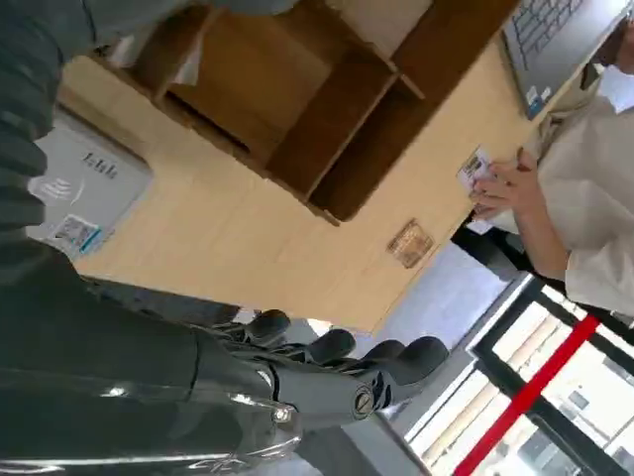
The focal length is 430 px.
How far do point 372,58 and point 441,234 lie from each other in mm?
441

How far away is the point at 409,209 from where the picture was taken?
573 millimetres

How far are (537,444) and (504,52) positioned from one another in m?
3.45

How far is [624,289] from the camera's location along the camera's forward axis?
799 mm

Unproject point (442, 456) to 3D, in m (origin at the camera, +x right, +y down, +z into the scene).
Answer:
(1.072, 1.870, 3.591)

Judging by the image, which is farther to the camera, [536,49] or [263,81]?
[536,49]

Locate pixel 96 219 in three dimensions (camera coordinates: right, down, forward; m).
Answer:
(-0.152, -0.013, 0.301)

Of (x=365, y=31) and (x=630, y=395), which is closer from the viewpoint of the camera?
(x=365, y=31)

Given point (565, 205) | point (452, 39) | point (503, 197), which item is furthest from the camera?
point (565, 205)

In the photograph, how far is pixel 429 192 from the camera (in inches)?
22.75

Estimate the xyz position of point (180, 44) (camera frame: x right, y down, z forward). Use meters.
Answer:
(-0.070, -0.100, 0.223)

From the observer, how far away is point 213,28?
0.851 feet

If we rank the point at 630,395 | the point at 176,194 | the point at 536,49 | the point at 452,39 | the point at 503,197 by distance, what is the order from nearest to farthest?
1. the point at 452,39
2. the point at 176,194
3. the point at 536,49
4. the point at 503,197
5. the point at 630,395

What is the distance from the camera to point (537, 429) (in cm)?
311.0

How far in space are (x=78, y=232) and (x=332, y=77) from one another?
203 millimetres

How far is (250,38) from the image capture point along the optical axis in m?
0.27

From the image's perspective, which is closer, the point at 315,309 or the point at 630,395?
the point at 315,309

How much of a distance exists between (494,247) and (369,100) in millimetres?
801

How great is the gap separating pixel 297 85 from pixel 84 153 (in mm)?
143

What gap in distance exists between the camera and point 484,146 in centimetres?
58.9

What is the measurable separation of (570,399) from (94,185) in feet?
11.73

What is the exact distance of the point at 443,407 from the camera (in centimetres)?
353.3

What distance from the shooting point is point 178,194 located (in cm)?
36.3
